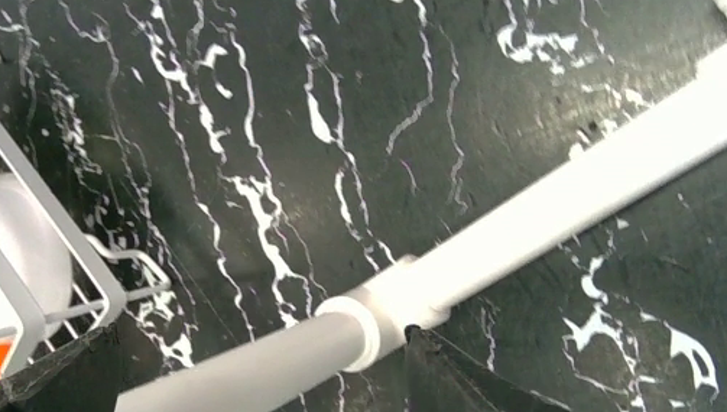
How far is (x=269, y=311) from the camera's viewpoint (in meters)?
0.348

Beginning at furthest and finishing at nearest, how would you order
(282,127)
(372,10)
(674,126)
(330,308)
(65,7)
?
1. (65,7)
2. (282,127)
3. (372,10)
4. (330,308)
5. (674,126)

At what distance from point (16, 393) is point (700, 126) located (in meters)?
0.220

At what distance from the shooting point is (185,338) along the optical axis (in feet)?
1.251

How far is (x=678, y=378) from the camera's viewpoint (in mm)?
257

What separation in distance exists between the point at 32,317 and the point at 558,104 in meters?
0.259

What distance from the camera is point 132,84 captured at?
382 millimetres

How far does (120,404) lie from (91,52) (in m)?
0.303

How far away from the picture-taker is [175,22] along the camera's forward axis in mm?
361

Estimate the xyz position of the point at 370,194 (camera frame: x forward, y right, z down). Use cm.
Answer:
(31.3, 0.3, -0.5)

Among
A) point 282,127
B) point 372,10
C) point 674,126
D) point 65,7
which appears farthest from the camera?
point 65,7

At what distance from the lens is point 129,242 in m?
0.398

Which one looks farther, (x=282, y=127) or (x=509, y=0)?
(x=282, y=127)

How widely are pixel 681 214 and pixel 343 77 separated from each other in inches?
6.25

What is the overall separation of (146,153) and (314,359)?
0.691ft

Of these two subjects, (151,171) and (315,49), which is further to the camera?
(151,171)

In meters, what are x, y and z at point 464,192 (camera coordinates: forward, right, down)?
(0.291, 0.044, -0.005)

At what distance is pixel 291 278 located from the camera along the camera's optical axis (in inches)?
13.38

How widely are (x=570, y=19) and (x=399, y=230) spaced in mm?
114

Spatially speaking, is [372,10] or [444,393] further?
[372,10]

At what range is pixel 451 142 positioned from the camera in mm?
292

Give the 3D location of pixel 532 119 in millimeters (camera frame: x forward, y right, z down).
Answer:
(275, 69, -35)

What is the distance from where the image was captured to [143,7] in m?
0.372
